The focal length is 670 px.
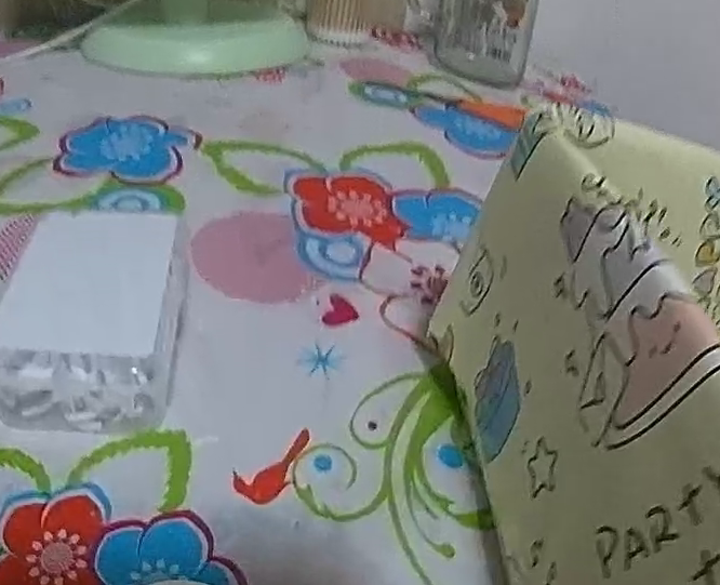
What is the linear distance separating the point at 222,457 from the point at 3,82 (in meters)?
0.355

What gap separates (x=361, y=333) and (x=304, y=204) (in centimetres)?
8.9

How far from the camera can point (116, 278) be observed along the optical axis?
197 millimetres

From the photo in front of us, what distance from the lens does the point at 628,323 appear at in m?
0.124

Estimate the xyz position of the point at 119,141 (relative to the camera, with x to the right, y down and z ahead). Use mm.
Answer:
(-124, -86, 339)

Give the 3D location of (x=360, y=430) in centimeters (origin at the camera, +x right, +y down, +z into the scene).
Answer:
(0.1, 4.2, 20.4)

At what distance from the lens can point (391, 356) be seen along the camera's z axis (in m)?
0.234

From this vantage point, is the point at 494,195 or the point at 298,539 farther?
the point at 494,195

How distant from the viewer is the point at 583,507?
0.431 feet

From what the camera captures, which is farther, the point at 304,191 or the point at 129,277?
the point at 304,191

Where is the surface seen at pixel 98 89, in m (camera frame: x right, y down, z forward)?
(-0.159, -0.139, 0.400)

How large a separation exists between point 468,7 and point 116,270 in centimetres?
39.2

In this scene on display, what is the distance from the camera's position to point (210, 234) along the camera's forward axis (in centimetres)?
27.5

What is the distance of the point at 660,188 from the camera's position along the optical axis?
0.629 ft

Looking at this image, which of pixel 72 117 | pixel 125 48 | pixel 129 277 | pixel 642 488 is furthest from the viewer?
pixel 125 48

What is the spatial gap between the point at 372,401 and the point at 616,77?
626 mm

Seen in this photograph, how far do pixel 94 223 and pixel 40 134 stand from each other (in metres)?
0.159

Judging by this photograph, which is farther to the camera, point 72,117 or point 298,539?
point 72,117

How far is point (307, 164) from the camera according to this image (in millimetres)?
341

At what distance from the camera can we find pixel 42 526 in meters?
0.154

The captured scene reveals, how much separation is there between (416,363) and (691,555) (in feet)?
0.472

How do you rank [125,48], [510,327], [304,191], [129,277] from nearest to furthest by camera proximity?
[510,327]
[129,277]
[304,191]
[125,48]

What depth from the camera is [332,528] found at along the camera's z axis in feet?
0.570
